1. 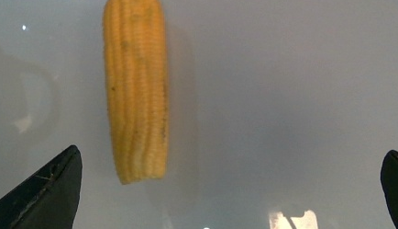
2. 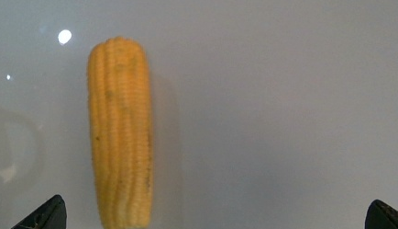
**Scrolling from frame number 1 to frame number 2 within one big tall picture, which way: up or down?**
up

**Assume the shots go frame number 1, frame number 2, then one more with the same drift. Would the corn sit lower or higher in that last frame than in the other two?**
lower

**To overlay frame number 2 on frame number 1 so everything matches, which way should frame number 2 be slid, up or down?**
up

